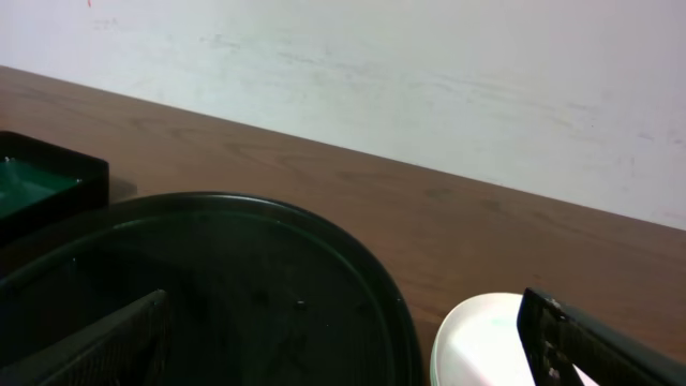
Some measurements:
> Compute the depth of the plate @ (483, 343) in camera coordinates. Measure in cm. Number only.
30.2
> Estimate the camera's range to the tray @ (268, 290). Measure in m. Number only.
0.328
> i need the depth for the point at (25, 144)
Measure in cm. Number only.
43.1
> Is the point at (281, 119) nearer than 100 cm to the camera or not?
yes
